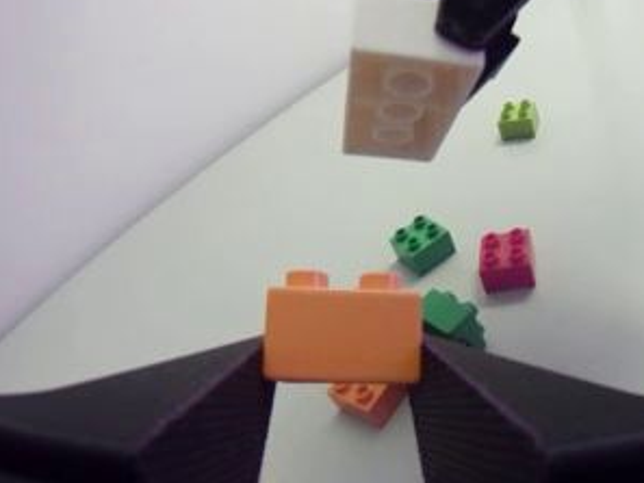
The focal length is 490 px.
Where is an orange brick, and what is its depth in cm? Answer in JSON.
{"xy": [341, 332], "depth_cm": 10.5}
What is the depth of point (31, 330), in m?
0.525
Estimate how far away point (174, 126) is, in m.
0.673
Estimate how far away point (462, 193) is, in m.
0.378
